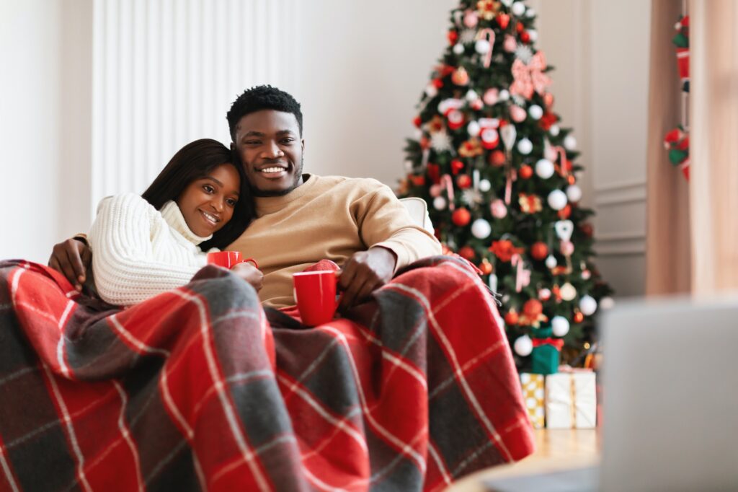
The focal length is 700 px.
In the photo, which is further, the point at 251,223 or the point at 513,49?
the point at 513,49

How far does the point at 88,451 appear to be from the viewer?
1.19 metres

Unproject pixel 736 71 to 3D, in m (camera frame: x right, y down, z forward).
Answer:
(1.33, -0.63, 2.56)

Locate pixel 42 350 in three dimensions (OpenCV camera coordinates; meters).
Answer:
(-0.56, 0.18, 1.21)

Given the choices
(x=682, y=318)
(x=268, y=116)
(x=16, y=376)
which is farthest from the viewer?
(x=268, y=116)

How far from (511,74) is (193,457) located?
8.22 feet

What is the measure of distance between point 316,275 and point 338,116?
2469 mm

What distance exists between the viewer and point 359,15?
3.73 meters

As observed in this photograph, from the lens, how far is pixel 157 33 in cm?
327

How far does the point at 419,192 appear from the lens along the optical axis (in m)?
3.17

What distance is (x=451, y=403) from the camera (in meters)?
1.28

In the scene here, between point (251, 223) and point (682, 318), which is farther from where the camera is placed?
point (251, 223)

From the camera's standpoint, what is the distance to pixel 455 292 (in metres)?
1.31

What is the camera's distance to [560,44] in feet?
12.6

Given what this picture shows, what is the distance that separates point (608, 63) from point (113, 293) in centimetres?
288

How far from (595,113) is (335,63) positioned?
4.48ft

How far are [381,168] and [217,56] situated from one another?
1.02 meters

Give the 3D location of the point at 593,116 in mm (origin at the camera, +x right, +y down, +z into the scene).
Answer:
(1156, -666, 3627)

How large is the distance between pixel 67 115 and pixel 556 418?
251 centimetres

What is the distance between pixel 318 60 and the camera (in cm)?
363

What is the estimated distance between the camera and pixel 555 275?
9.75 ft

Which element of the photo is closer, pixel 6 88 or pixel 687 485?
pixel 687 485

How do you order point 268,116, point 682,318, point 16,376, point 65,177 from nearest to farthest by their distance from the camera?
point 682,318, point 16,376, point 268,116, point 65,177
